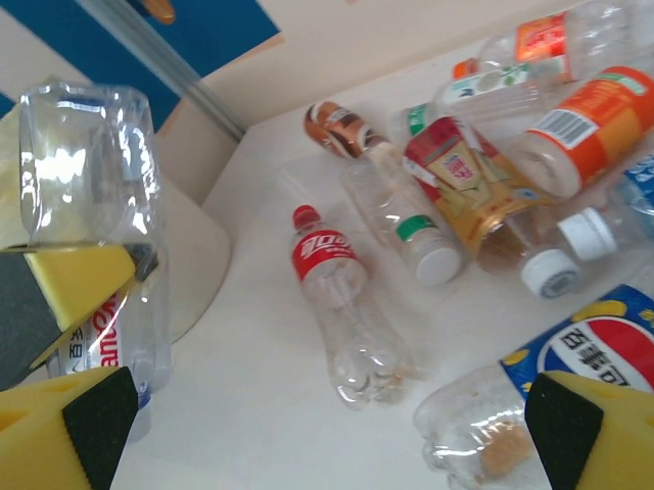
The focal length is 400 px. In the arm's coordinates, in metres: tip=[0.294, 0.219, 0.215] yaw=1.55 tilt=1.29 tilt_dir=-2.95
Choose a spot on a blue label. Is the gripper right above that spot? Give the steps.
Blue label: at (605, 342)
Spot straight below the gripper: below the picture
Gap right in the picture ≈ 0.061 m
Gap up in the picture ≈ 0.058 m
Picture right, in the arm's axes = (cos(yaw), sin(yaw)) = (cos(1.55), sin(1.55)) = (0.021, 1.000)
Picture up, in the arm's axes = (-sin(yaw), cos(yaw)) = (-1.000, 0.021)
Move = gap right × picture right + gap up × picture up = 0.061 × (0.021, 1.000) + 0.058 × (-1.000, 0.021) = (-0.057, 0.062) m
Target = tip + move = (0.294, 0.219) + (-0.057, 0.062) = (0.237, 0.281) m
Length of the move = √((-0.057)² + 0.062²) = 0.084 m
Lined up (within 0.02 m)? 0.084 ≥ 0.02, so no
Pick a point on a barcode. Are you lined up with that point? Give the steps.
Barcode: at (566, 127)
Spot straight below the gripper: below the picture
Gap right in the picture ≈ 0.101 m
Gap up in the picture ≈ 0.205 m
Picture right, in the arm's axes = (cos(yaw), sin(yaw)) = (cos(1.55), sin(1.55)) = (0.021, 1.000)
Picture up, in the arm's axes = (-sin(yaw), cos(yaw)) = (-1.000, 0.021)
Move = gap right × picture right + gap up × picture up = 0.101 × (0.021, 1.000) + 0.205 × (-1.000, 0.021) = (-0.203, 0.105) m
Target = tip + move = (0.294, 0.219) + (-0.203, 0.105) = (0.091, 0.324) m
Length of the move = √((-0.203)² + 0.105²) = 0.229 m
Lined up (within 0.02 m)? 0.229 ≥ 0.02, so no
